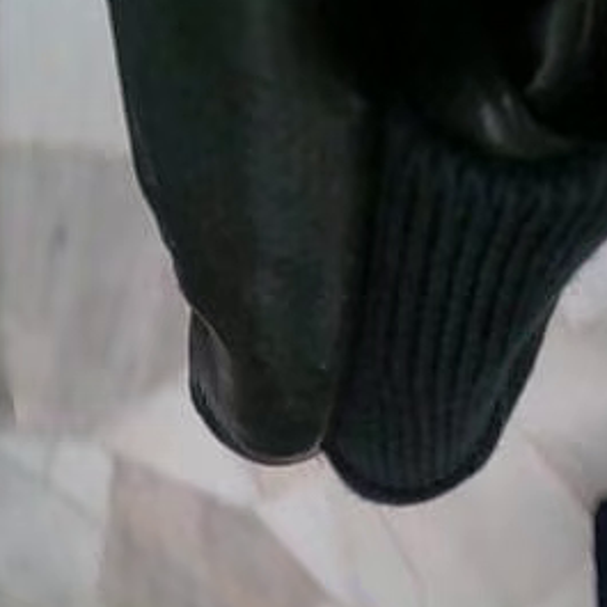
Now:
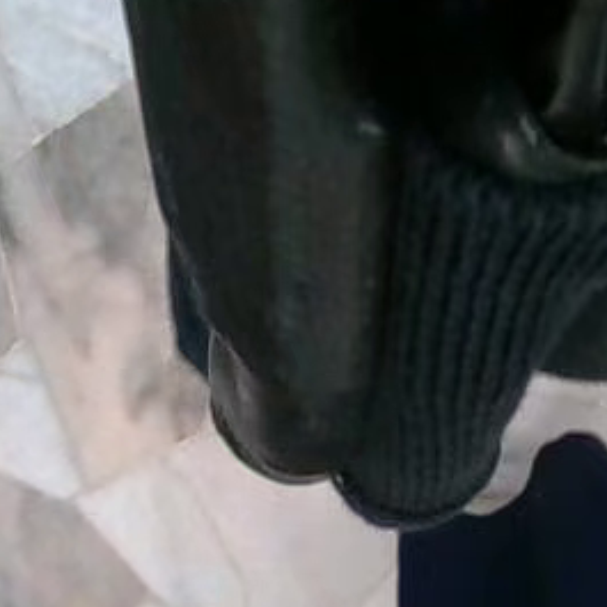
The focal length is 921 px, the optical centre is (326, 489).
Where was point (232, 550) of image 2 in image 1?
[407, 552]
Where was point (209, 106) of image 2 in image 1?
on the gripper
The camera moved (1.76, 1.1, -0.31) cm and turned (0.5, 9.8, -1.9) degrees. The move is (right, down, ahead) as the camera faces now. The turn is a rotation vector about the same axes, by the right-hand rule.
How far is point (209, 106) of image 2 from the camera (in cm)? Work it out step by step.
Match in image 1: it moves with the camera, so can't triangulate
Estimated depth ~ 8.2 cm
